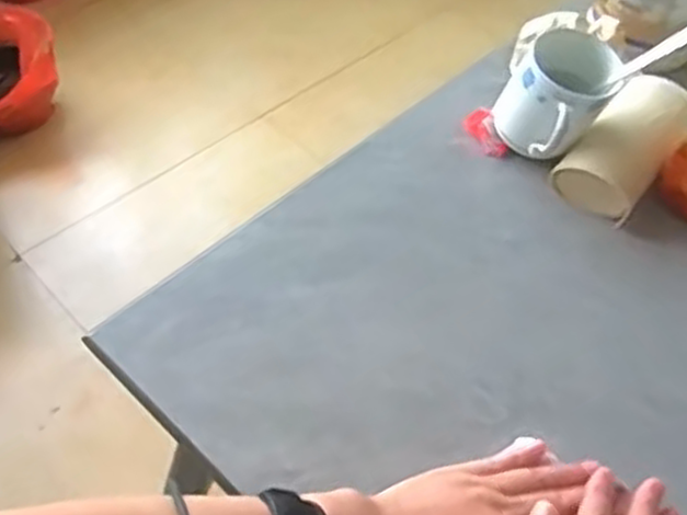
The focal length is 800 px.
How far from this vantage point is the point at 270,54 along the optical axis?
1739mm

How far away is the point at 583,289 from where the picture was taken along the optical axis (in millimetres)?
665

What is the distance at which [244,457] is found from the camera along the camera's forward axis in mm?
542

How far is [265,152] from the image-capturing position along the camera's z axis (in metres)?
1.575

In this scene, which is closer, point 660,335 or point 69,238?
point 660,335

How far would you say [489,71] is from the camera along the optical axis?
0.824 meters

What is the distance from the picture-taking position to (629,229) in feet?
2.327

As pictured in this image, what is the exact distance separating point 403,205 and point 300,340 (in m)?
0.164

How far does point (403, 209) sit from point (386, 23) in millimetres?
1277

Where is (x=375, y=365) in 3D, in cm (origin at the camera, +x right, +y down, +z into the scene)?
(2.1, 8.1, 60.1)

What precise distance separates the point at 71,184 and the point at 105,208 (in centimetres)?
12.0

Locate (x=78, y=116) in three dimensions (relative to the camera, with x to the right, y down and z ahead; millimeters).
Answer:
(-549, -290, 1587)

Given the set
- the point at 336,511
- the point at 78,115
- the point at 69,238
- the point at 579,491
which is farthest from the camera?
the point at 78,115

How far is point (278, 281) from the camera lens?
63.1 centimetres

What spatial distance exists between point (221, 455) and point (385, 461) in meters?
0.112

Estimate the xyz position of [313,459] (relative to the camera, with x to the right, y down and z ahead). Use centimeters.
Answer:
(-2.2, 13.9, 54.5)

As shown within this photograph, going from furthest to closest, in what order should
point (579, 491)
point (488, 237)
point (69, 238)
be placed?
point (69, 238), point (488, 237), point (579, 491)

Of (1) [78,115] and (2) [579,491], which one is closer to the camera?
(2) [579,491]

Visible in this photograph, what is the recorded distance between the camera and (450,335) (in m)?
0.626

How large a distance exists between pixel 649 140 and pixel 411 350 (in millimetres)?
281

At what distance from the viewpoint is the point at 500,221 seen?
0.701 metres

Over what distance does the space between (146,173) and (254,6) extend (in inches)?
21.79

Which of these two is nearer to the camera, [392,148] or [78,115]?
[392,148]
